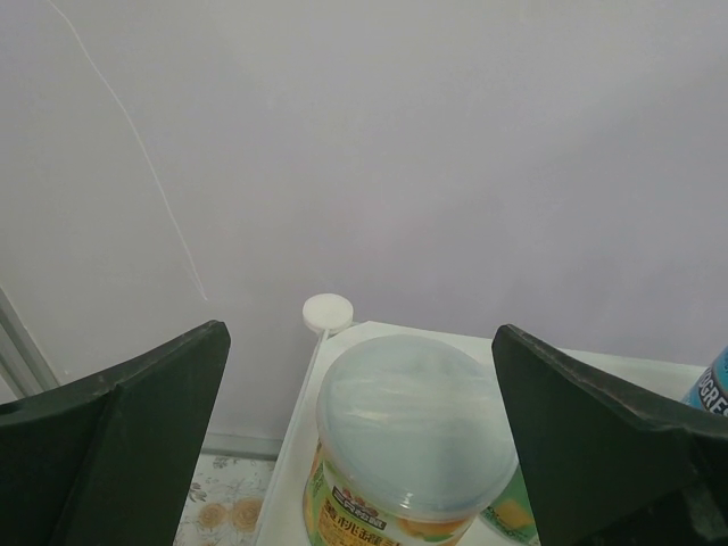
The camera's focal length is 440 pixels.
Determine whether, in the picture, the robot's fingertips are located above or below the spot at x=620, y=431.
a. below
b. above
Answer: b
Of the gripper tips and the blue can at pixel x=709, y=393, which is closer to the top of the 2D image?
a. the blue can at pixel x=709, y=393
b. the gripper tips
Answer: b
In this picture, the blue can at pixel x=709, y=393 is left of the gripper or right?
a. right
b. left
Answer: a
